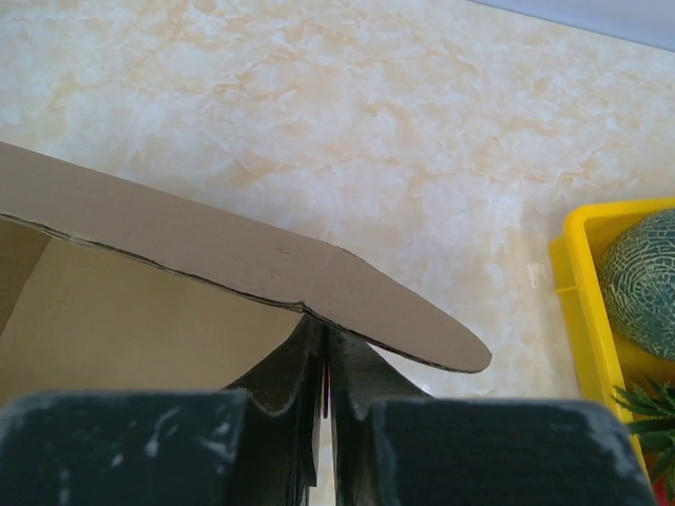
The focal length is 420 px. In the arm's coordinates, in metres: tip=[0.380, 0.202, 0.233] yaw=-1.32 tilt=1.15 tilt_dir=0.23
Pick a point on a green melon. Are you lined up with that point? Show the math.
Green melon: pixel (644, 286)
Spot straight below the gripper: (320, 348)
Error right in the picture ≈ 0.229 m
Error up in the picture ≈ 0.037 m
Picture right, in the arm's axes = (cos(yaw), sin(yaw)) = (cos(-1.32), sin(-1.32)) = (0.248, -0.969)
Picture up, in the arm's axes = (-sin(yaw), cos(yaw)) = (0.969, 0.248)
Move = error right × picture right + error up × picture up = 0.229 × (0.248, -0.969) + 0.037 × (0.969, 0.248) = (0.093, -0.213) m
Goal = tip + move = (0.380, 0.202) + (0.093, -0.213) = (0.473, -0.011) m
Length of the move = √(0.093² + (-0.213)²) = 0.232 m
Lined up (within 0.02 m)? 0.232 ≥ 0.02, so no
